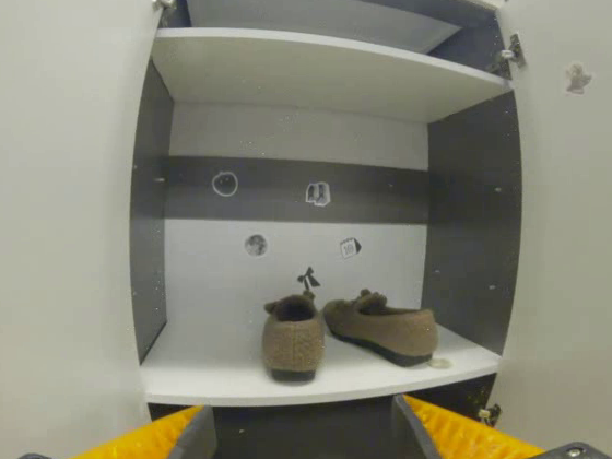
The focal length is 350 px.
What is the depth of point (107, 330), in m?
0.260
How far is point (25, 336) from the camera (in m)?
0.141
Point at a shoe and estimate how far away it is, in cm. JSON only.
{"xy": [294, 330], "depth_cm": 40.1}
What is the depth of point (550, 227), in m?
0.347
